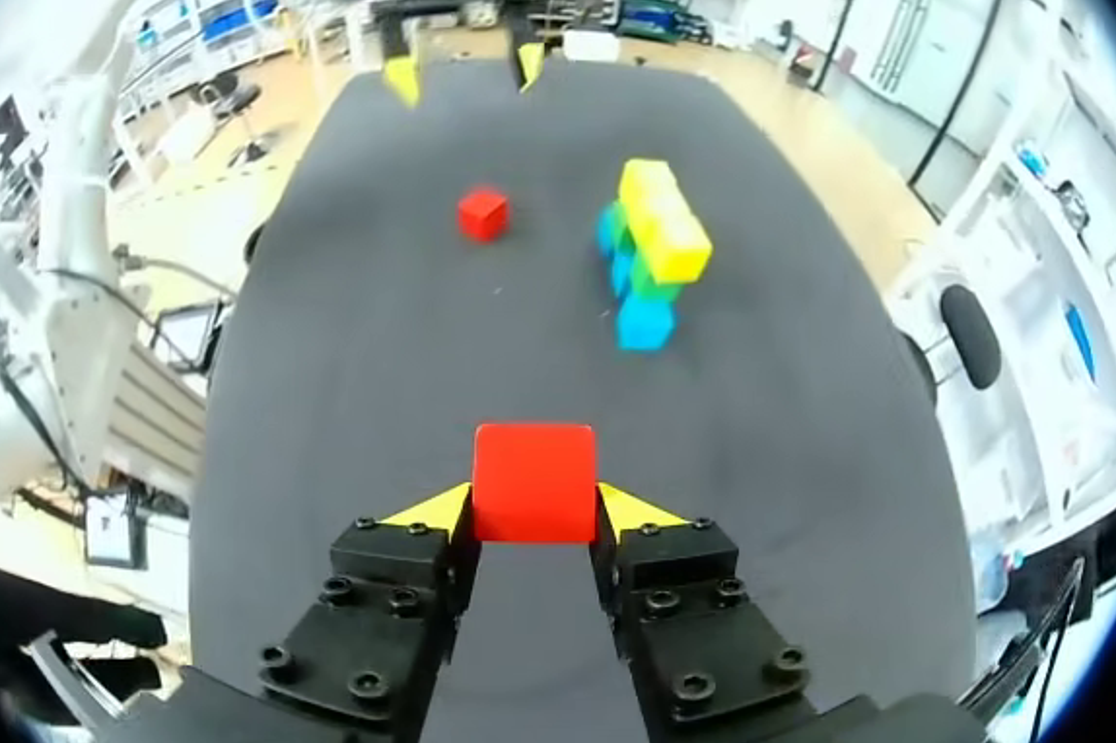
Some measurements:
If you measured from the camera, would the red cube near (483, 209) or the green cube near (646, 286) be closer?
The green cube.
From this photo, how wide is the red cube near (483, 209)? No need to be exact.
4 centimetres.
